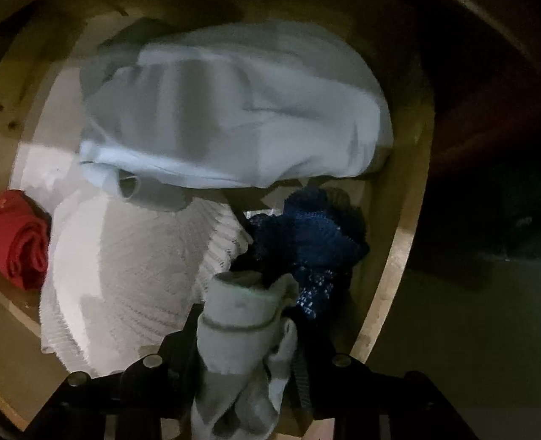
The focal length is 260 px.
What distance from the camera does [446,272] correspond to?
0.215 metres

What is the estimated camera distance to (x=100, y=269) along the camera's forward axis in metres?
0.107

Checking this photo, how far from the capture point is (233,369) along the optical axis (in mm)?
74

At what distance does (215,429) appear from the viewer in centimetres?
6.8

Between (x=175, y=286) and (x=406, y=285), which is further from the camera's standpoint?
(x=406, y=285)

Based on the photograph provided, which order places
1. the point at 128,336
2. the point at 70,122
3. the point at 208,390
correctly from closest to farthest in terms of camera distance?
the point at 208,390 → the point at 128,336 → the point at 70,122

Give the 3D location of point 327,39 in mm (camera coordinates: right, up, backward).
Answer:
(42, 128, -149)

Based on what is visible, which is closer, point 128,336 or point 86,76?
point 128,336

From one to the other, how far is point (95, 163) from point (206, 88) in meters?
0.069

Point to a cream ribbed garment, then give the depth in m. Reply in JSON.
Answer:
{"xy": [130, 279], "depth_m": 0.107}

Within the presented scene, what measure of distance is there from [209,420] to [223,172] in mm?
99

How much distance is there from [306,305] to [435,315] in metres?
0.177

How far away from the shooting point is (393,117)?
139 mm

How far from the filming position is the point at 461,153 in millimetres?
111

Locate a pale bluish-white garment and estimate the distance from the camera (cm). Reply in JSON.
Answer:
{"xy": [236, 118], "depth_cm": 11.9}

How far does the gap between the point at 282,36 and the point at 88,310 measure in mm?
205

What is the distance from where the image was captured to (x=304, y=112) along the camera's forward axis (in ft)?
0.403

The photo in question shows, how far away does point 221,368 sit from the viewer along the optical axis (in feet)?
0.243

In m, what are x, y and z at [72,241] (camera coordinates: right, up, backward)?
(-0.107, -0.009, -0.112)
